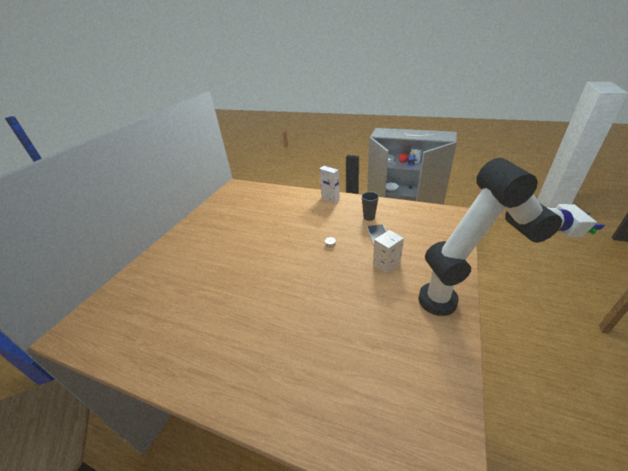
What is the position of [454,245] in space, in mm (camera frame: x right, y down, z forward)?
(382, 27, 837)

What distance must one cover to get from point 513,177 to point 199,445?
1.770m

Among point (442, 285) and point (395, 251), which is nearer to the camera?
point (442, 285)

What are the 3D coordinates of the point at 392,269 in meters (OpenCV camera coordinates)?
(0.284, 0.124, 1.123)

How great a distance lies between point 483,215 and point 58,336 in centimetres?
132.8

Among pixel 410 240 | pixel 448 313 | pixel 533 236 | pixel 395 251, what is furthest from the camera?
pixel 410 240

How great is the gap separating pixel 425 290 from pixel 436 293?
6.1cm

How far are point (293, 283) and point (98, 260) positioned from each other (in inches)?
28.64

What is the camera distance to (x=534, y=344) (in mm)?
1833

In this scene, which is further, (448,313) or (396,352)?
(448,313)

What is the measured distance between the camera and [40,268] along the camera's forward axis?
96.9 centimetres

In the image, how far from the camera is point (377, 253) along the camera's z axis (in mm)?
1100

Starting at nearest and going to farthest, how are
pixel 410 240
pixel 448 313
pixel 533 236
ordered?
pixel 533 236
pixel 448 313
pixel 410 240

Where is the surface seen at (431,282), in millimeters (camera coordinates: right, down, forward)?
(358, 145, 940)

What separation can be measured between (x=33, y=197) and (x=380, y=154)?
181.2cm

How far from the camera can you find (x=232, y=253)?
4.157 feet

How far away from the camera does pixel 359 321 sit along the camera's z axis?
96.0 centimetres

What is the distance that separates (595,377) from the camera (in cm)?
165.8

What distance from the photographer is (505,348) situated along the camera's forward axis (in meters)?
1.827

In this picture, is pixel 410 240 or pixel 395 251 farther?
pixel 410 240

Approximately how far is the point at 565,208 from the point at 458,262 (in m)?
0.363

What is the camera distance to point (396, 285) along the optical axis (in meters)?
1.067

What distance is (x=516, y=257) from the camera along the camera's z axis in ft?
7.920
